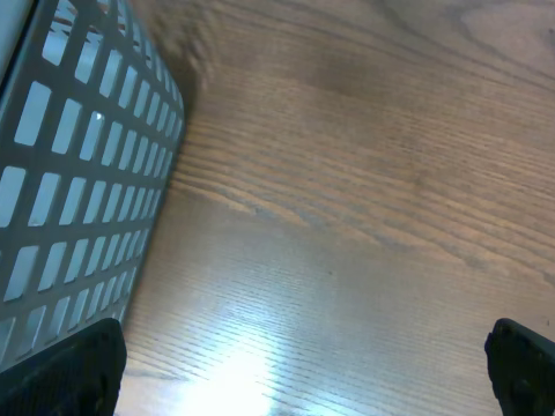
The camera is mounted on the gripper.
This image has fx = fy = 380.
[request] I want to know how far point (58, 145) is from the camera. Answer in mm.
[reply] 192
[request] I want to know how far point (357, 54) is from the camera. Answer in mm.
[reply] 391
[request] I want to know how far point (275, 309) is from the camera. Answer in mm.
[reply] 387
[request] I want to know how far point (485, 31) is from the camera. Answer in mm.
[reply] 380
